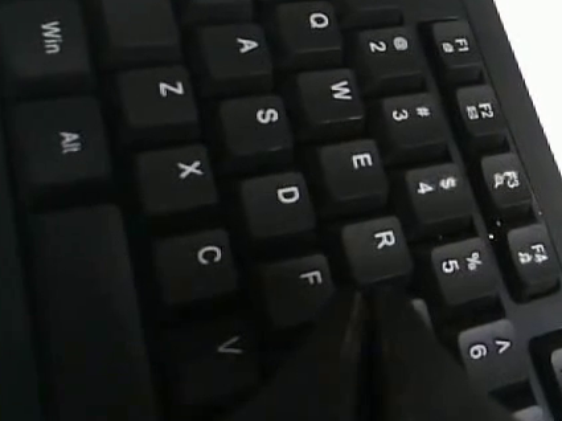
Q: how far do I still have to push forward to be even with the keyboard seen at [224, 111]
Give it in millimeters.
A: 41 mm more.
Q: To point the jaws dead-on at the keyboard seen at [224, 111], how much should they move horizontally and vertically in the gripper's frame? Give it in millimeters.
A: Move 31 mm left and 39 mm up.
